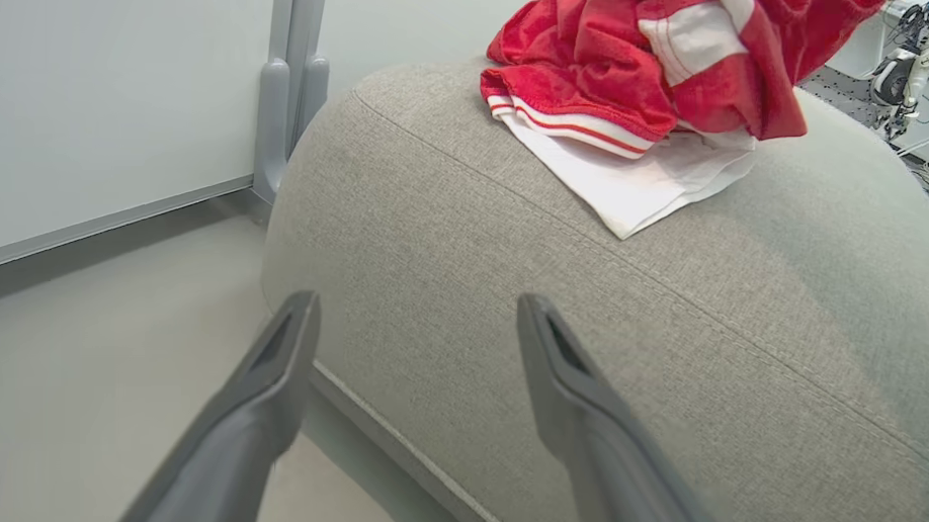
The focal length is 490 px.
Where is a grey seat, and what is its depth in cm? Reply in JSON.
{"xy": [796, 334], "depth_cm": 24.8}
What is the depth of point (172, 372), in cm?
50.1
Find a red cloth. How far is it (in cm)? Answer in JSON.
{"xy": [684, 46], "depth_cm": 26.9}
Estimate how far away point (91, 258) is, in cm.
58.0
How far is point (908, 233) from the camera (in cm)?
34.6
